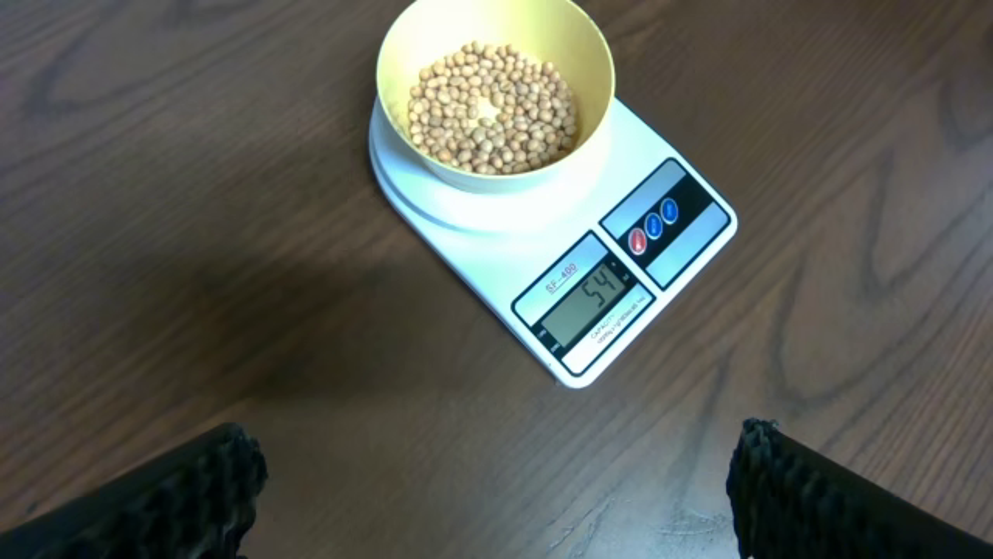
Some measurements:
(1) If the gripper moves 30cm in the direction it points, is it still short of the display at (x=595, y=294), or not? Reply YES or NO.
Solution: NO
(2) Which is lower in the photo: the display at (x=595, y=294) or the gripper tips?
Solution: the gripper tips
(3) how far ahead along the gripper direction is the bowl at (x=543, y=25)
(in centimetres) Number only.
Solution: 24.5
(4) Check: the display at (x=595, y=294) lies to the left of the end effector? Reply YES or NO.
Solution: NO
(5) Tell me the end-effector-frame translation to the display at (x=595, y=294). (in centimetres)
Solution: right 5.5; down 6.2; forward 18.4
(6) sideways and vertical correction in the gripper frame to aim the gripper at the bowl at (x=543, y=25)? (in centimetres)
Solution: right 2.5; up 7.6
